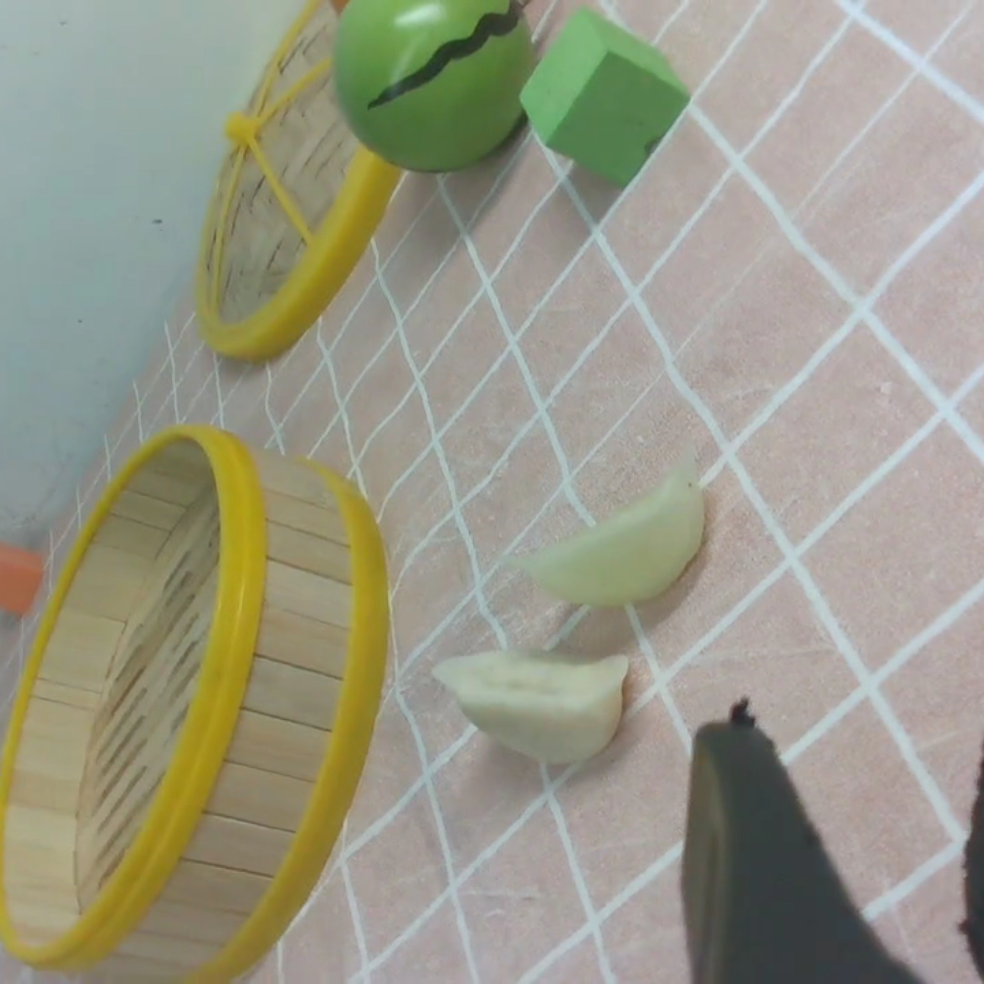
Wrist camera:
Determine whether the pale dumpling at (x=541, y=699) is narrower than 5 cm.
yes

